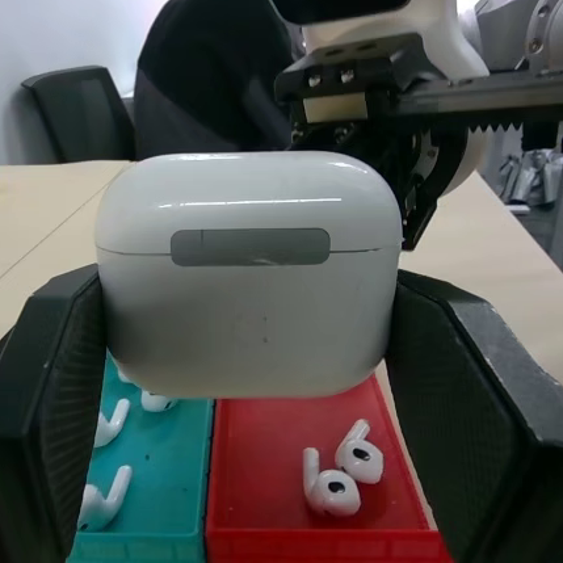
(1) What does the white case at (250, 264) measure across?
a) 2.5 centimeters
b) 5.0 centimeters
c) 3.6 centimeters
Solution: b
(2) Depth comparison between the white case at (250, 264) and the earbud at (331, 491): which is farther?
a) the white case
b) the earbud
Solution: b
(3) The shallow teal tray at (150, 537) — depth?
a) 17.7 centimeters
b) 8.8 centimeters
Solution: a
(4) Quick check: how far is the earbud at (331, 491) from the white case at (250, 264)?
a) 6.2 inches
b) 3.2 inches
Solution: a
